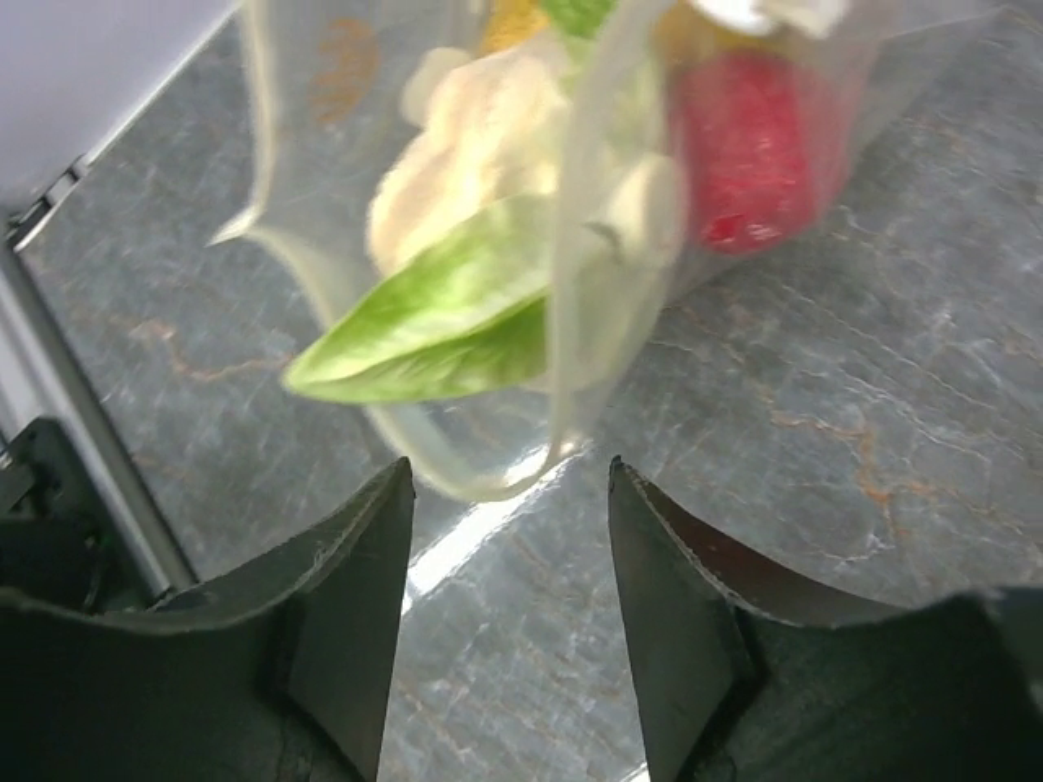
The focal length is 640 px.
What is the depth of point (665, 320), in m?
0.308
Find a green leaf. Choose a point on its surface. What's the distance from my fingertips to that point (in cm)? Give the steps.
Where the fingertips would meet: at (510, 481), depth ≈ 14.9 cm
Green leaf: at (450, 326), depth ≈ 15.8 cm
Forward = object depth − fingertip depth = 15.8 − 14.9 = 0.9 cm
Right of the fingertips ≈ -1.5 cm
Down from the fingertips ≈ -3.7 cm
Total distance = √(forward² + right² + down²) = √(0.9² + (-1.5)² + (-3.7)²) = 4.1 cm
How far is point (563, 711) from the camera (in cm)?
29.0
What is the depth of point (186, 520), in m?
0.367
